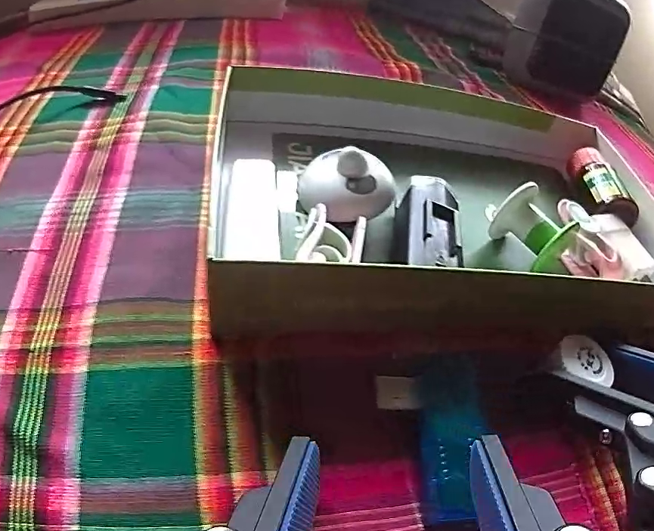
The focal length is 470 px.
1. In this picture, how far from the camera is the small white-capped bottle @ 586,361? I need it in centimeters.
15.3
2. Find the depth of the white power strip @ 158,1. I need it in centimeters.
36.9
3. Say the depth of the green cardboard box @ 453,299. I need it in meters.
0.155
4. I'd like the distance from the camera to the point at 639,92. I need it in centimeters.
61.2
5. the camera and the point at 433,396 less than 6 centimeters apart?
no
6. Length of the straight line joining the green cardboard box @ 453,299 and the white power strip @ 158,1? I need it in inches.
15.6
